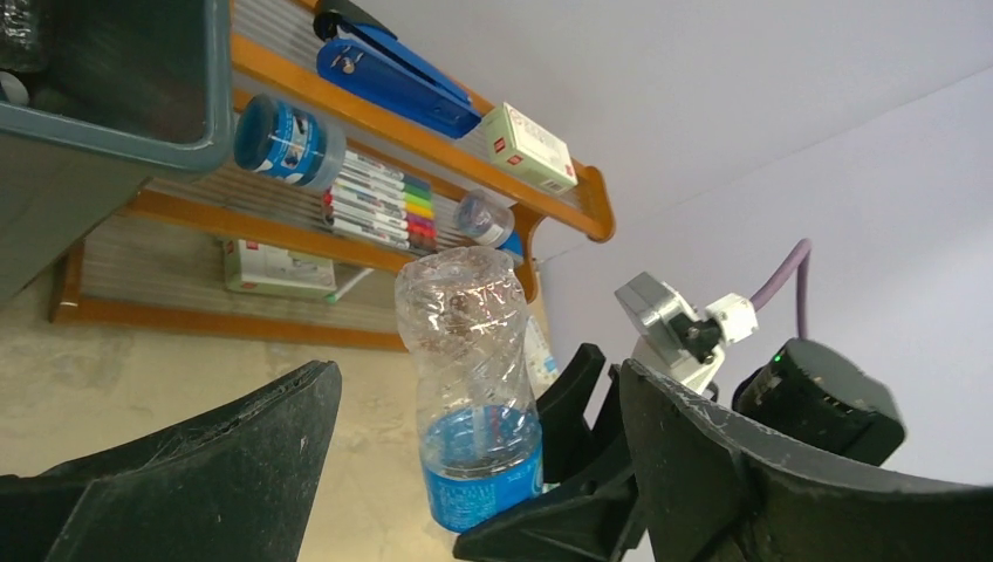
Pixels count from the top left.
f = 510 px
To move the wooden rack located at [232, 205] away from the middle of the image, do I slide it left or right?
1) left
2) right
1)
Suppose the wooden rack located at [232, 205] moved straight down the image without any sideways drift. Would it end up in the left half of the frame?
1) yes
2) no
1)
